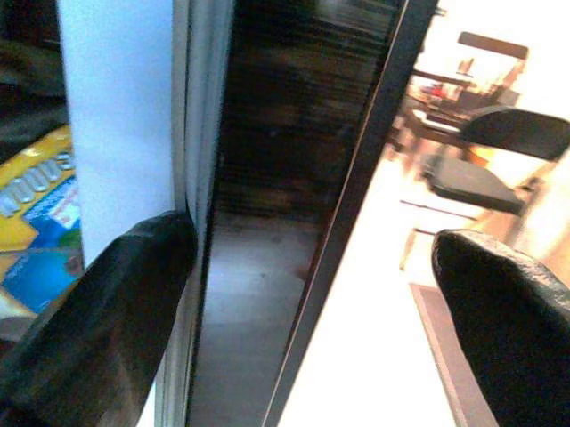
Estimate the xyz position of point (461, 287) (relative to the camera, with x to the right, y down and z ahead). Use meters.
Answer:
(0.043, 0.019, 0.088)

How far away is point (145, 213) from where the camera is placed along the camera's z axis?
9.1 centimetres

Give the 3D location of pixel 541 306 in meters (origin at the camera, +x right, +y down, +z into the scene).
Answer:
(0.045, 0.017, 0.064)

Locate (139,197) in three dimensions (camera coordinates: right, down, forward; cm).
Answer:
(-3.6, -0.3, 9.2)

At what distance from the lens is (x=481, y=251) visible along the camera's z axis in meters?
0.082

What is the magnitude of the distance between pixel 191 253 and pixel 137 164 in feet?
0.088

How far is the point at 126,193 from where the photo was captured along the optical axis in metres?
0.092

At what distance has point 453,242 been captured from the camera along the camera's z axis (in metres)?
0.093

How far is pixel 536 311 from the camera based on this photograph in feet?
0.211

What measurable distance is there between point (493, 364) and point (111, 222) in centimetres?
9.5

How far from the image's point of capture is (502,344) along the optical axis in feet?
0.237

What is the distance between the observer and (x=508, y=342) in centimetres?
7.1

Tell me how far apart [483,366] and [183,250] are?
7.2 centimetres

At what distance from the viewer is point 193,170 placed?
0.093m

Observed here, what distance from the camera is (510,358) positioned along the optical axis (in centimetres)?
7.0

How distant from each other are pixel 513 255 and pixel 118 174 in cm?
9.3
